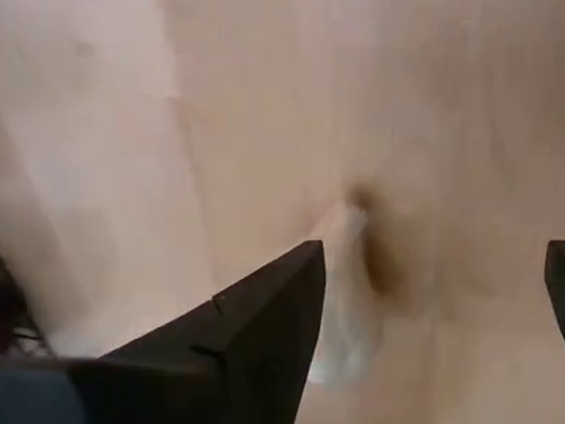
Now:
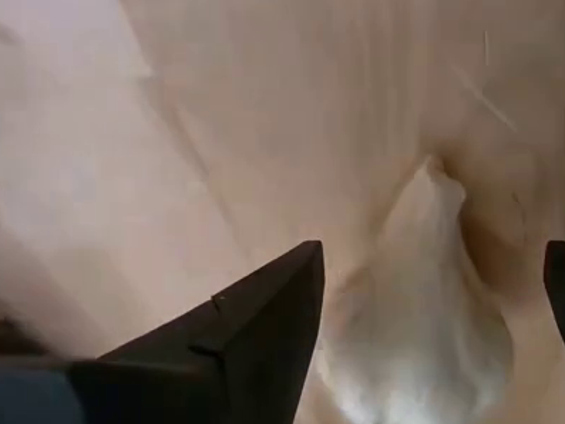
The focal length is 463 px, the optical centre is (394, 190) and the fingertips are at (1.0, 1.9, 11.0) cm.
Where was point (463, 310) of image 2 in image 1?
[357, 310]
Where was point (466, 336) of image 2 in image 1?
[354, 330]
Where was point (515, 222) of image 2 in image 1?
[404, 250]
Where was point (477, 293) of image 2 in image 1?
[369, 298]
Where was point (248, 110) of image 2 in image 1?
[236, 132]
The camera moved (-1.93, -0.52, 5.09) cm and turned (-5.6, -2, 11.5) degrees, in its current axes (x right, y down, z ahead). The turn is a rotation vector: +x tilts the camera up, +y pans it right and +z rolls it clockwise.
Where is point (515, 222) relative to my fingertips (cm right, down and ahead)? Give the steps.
Same point in image 1: (404, 250)
Lens distortion: small
Corrected for the turn = (404, 250) rotated by (5.6, 2, -11.5) degrees = (427, 200)
Disparity in x = 427 - 515 = -88 px
Pixels from centre = 427 - 394 = 33 px
Depth = (focal length * move right - pixels from centre * move ahead) / disparity = (463 * (-1.93) - 33 * 5.09) / (-88) = (-893.59 - 167.97) / (-88) = -1061.56 / (-88) = 12.1 cm
Right of the camera = (x - centre x) * depth / focal length = (515 - 394) * 12.1 / 463 = 3.2 cm
Down from the camera = (y - centre y) * depth / focal length = (222 - 190) * 12.1 / 463 = 0.8 cm
From the fingertips = (right, down, depth) - fingertips = (3.2, 0.8, 12.1) - (1.0, 1.9, 11.0) = (2.2, -1.1, 1.1) cm
Between the fingers? maybe
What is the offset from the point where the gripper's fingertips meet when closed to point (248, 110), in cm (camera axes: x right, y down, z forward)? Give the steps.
Same point in image 1: (236, 132)
Lens distortion: small
Corrected for the turn = (236, 132) rotated by (5.6, 2, -11.5) degrees = (239, 118)
Disparity in x = 239 - 248 = -9 px, too small to triangulate
Depth by eye: about 11.3 cm
Right of the camera = (x - centre x) * depth / focal length = (248 - 394) * 11.3 / 463 = -3.6 cm
Down from the camera = (y - centre y) * depth / focal length = (110 - 190) * 11.3 / 463 = -2.0 cm
From the fingertips = (right, down, depth) - fingertips = (-3.6, -2.0, 11.3) - (1.0, 1.9, 11.0) = (-4.6, -3.9, 0.3) cm
Between the fingers? no
